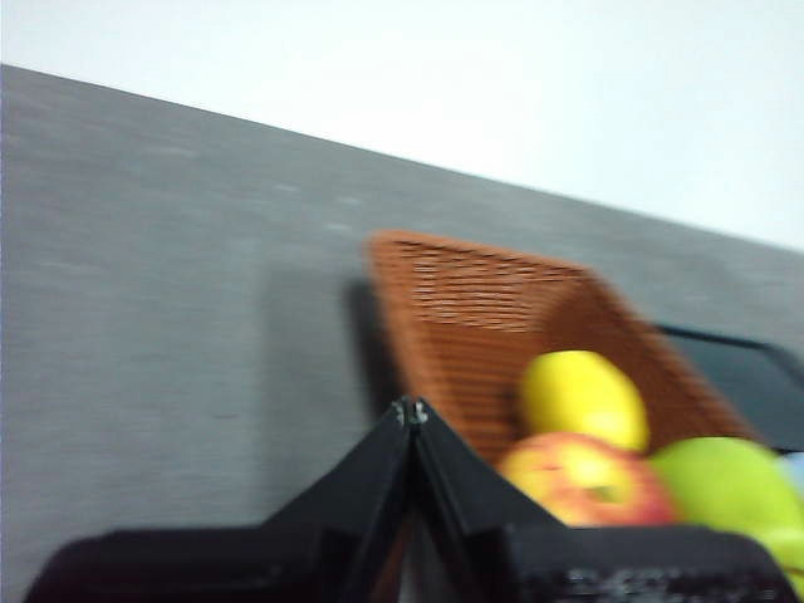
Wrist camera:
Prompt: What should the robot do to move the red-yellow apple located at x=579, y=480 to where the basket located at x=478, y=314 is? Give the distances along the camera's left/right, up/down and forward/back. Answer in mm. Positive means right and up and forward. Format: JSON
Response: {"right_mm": -14, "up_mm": 58, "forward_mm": 208}

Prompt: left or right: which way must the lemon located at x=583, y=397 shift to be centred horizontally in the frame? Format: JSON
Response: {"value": "left"}

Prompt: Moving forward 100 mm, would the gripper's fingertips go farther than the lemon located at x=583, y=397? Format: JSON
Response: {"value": false}

